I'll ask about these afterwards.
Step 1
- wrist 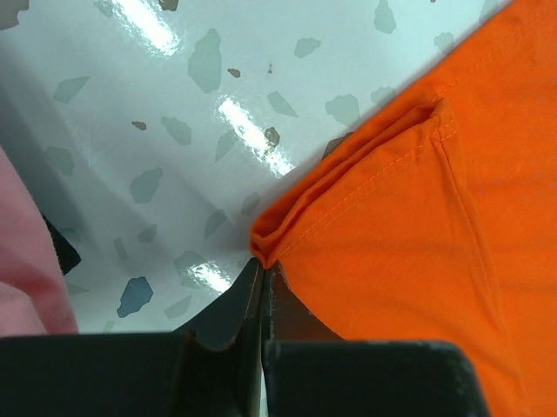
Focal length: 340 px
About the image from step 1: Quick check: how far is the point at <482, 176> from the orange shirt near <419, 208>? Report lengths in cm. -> about 4.4 centimetres
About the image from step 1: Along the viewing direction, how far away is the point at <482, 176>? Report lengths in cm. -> about 18.4 centimetres
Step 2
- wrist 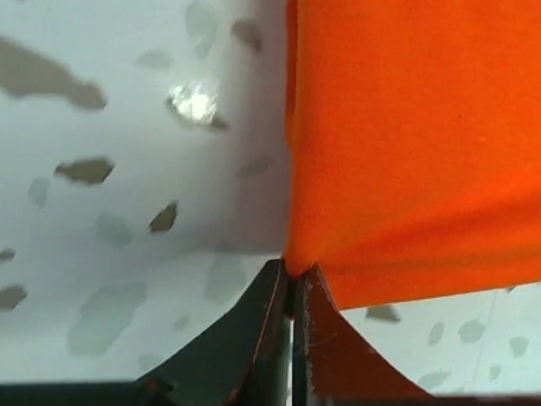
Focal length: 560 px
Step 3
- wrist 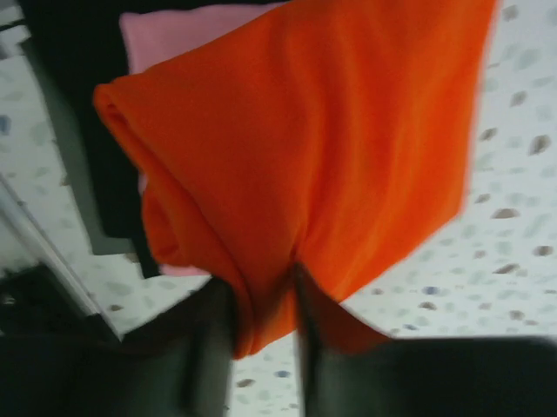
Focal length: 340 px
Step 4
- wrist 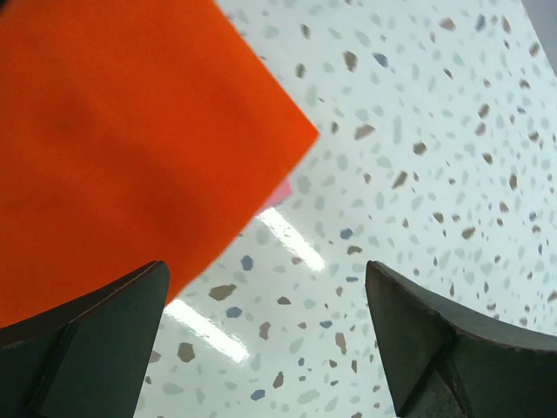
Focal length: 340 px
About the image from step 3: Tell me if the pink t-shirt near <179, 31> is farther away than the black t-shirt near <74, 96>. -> nope
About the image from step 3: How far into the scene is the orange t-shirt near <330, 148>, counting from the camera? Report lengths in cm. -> about 16.1 centimetres
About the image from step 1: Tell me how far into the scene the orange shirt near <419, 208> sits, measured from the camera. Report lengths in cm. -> about 17.4 centimetres
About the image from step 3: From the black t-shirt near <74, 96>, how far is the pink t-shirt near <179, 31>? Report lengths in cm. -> about 9.1 centimetres
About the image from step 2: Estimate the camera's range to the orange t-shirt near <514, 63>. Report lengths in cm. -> about 16.2 centimetres
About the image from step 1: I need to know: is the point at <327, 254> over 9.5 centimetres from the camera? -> yep
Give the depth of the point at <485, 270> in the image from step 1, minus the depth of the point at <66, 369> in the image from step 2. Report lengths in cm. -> 3.3 centimetres
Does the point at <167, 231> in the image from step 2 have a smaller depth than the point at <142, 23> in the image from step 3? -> yep
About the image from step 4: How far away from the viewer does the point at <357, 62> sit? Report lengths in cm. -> about 35.0 centimetres
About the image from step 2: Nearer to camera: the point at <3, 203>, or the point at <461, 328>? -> the point at <3, 203>
